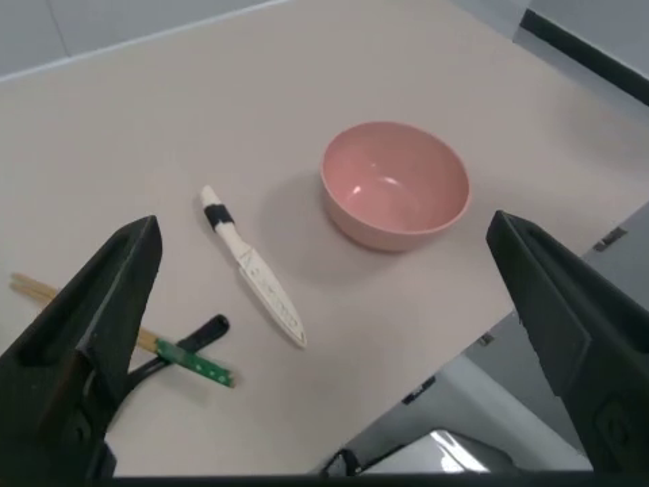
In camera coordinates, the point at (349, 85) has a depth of 65.0 centimetres.
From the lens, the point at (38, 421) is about 6.3 centimetres away.
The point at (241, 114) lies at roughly 57.9 centimetres from the camera.
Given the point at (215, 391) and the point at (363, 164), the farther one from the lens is the point at (363, 164).
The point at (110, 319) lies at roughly 8.7 centimetres from the camera.
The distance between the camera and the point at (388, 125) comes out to 48.3 centimetres.
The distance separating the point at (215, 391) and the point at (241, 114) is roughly 36.4 centimetres.
